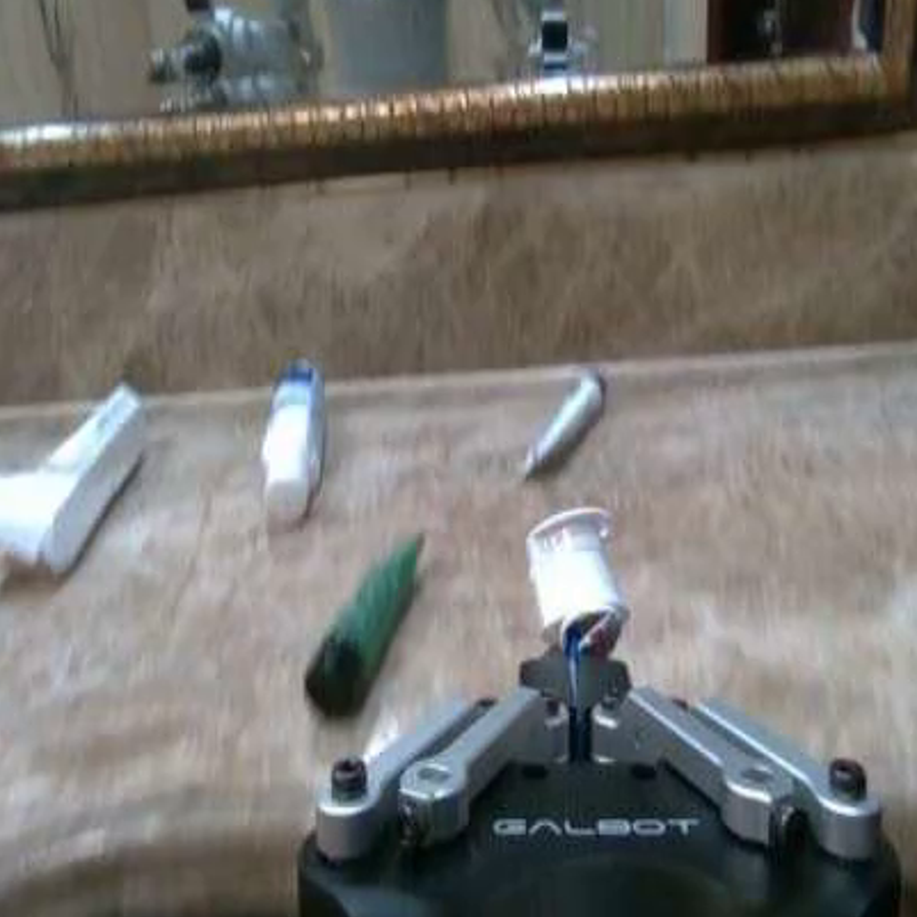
<question>The dark green tube width in mm?</question>
<answer>26 millimeters</answer>
<question>Estimate the distance between the camera and the dark green tube. Use mm.</question>
<answer>337 millimeters</answer>
